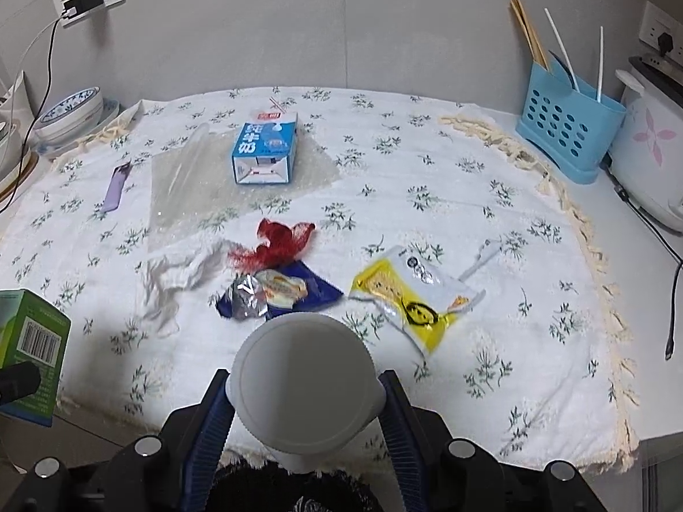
With y growing downward, would a filter keeping objects whose y is smaller than the y of the white tissue keep the white plastic bottle at (306, 384)? -> no
In the camera's image, would moving the white tissue straight to the right head it toward the yellow packet at (416, 300)? -> yes
If the image is cropped to the columns between its left edge and the white plastic bottle at (306, 384)'s center, is the white tissue's center inside the crop? -> yes
Suppose the length of the blue milk carton at (264, 153) minus the length of the white plastic bottle at (306, 384) came out below zero. Must something have gone wrong? -> yes
Sweeping a sheet leftward across the whole view, which ends up covered first: the yellow packet at (416, 300) or the white plastic bottle at (306, 384)? -> the yellow packet
Would the white plastic bottle at (306, 384) fit inside a box that only just holds the blue milk carton at (264, 153)? -> yes
